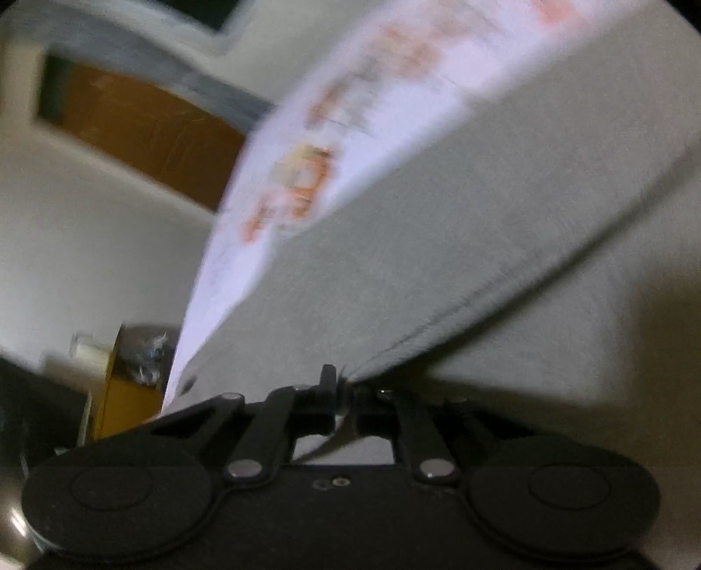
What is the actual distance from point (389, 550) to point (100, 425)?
69.78 inches

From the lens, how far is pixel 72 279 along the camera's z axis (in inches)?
61.63

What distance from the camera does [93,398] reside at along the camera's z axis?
1336mm

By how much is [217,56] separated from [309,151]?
64.88 inches

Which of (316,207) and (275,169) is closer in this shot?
(316,207)

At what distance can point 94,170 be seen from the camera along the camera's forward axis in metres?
1.838

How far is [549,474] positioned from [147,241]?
2543 millimetres

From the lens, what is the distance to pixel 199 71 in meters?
1.385

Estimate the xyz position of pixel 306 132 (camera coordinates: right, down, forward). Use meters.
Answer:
(-0.071, -0.299, 0.531)

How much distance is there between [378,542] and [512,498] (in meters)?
0.025

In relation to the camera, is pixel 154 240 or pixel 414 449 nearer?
pixel 414 449

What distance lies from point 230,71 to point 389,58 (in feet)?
5.360

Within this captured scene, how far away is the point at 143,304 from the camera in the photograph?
1.907 metres

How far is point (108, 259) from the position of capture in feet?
5.897

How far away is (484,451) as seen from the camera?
0.061 meters

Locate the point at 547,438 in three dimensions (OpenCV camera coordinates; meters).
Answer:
(0.047, 0.032, 0.061)

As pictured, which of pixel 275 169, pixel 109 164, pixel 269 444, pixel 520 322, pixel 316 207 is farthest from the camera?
pixel 109 164

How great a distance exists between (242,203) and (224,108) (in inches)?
52.96

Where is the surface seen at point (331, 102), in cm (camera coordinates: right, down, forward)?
(-2.4, -34.0, 49.5)

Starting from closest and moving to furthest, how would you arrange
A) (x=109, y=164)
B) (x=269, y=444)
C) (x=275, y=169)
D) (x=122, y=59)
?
(x=269, y=444) → (x=275, y=169) → (x=122, y=59) → (x=109, y=164)

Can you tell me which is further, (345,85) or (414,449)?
(345,85)

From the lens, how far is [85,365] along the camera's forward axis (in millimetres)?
1373

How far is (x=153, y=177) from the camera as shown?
2.130m
